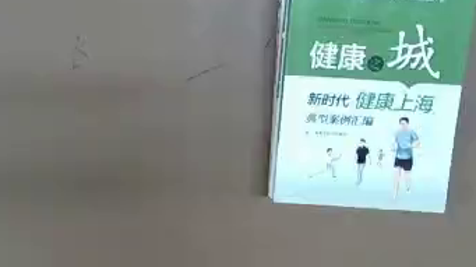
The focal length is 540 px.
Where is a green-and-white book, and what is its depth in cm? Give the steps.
Position in the image: (374, 83)
Edge pixels: (275, 75), (460, 88)
Apparent size = sqrt((460 - 275)^2 + (88 - 75)^2) = 185 px
True size ≈ 17.8 cm
Depth = focal length * true size / apparent size = 540 * 17.8 / 185 = 52.0 cm
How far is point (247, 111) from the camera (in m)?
0.56
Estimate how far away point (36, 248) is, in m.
0.59
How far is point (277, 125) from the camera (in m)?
0.53
